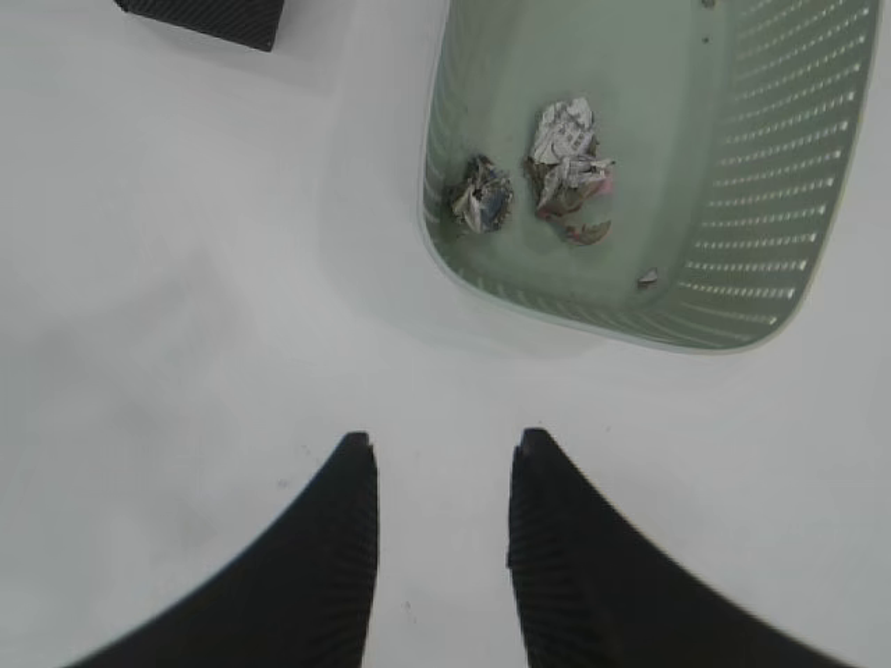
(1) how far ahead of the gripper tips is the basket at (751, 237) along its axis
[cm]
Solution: 18.0
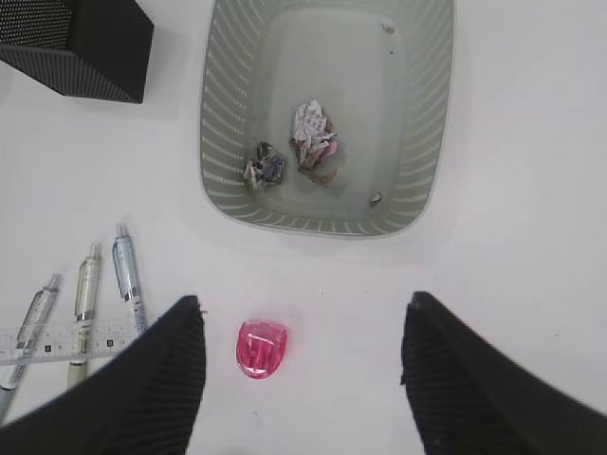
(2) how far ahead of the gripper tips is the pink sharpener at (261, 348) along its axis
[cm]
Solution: 18.2
